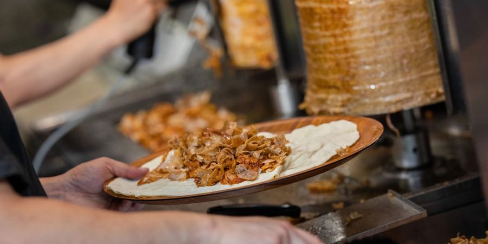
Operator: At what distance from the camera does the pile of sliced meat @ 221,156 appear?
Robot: 1075 millimeters.
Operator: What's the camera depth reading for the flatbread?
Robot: 1053 millimeters.
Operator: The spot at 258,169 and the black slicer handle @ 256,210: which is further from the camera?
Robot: The black slicer handle @ 256,210.
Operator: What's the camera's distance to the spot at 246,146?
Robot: 1083 millimeters.
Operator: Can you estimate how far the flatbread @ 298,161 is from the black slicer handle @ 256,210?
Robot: 173 millimeters.
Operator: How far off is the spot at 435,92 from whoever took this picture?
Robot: 1192 millimeters.
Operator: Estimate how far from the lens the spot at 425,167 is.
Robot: 1290 millimeters.
